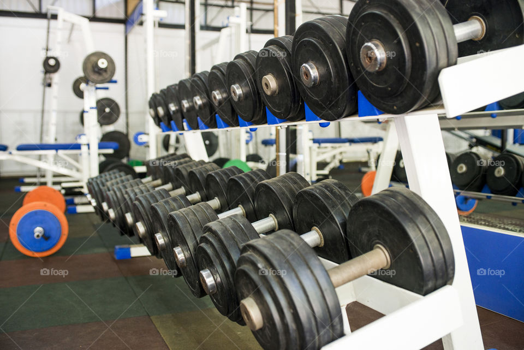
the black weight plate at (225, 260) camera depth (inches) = 43.7
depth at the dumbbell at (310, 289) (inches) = 36.2
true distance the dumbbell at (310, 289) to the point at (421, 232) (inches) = 9.1
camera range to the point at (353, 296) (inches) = 45.5
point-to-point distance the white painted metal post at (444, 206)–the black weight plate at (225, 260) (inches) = 17.5
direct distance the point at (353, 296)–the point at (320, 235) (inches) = 6.0
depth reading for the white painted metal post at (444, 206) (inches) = 41.1
